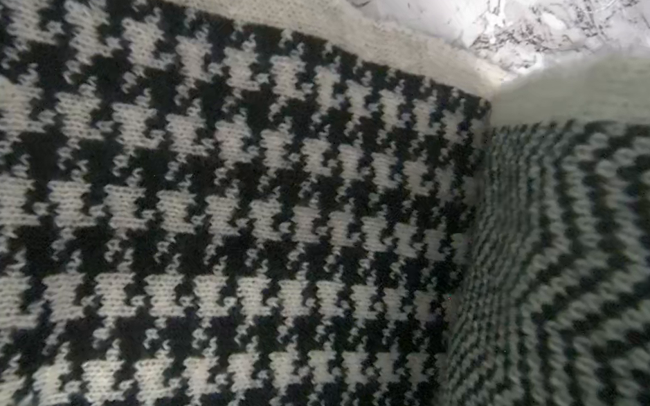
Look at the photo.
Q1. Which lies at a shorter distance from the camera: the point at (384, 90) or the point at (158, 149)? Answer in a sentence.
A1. In this photo, of the point at (384, 90) and the point at (158, 149), the one closer to the camera is the point at (158, 149).

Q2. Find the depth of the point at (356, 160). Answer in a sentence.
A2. By my estimate, the point at (356, 160) is 19.8 cm from the camera.

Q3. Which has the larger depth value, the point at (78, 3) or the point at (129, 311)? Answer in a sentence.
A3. Of the pair the point at (78, 3) and the point at (129, 311), the one farther out is the point at (129, 311).

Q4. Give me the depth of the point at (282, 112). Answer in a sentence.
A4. The range from the camera to the point at (282, 112) is 17.4 cm.

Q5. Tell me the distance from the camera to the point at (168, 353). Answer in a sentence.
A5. The point at (168, 353) appears at a camera distance of 16.1 cm.

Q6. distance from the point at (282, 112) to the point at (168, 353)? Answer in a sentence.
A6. The real-world distance between the point at (282, 112) and the point at (168, 353) is approximately 9.2 cm.

